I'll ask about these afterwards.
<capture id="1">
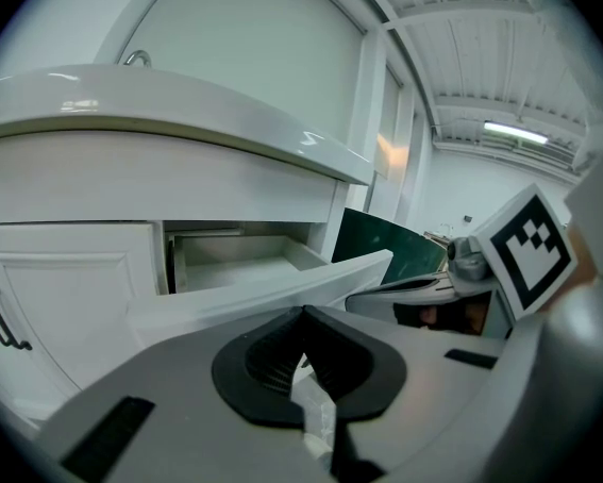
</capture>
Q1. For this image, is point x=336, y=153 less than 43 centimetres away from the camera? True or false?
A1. true

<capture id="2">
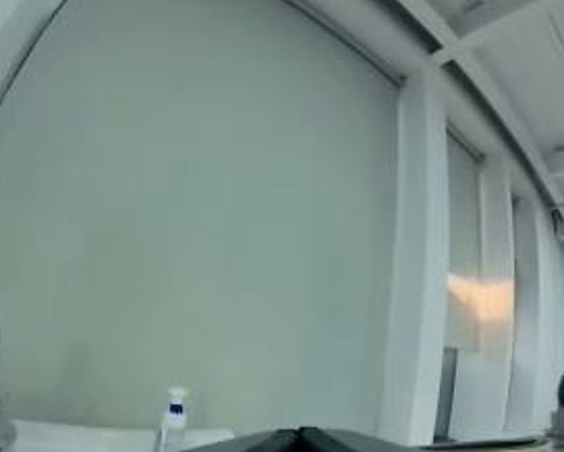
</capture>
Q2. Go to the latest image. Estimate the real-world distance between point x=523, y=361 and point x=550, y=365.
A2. ~52.1 centimetres

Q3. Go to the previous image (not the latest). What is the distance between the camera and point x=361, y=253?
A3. ~47.0 centimetres

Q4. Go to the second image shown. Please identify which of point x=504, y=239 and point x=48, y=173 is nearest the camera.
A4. point x=48, y=173

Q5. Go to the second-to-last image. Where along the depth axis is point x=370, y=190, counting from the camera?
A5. ~191.9 centimetres

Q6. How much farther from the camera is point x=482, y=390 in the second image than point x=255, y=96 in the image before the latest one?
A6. 95.9 centimetres

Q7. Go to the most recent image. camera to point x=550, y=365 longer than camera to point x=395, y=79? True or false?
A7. true

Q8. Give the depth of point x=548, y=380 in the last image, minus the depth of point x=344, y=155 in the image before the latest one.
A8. 175.9 centimetres

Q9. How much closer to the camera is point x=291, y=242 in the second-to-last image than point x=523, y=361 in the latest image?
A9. 156.7 centimetres

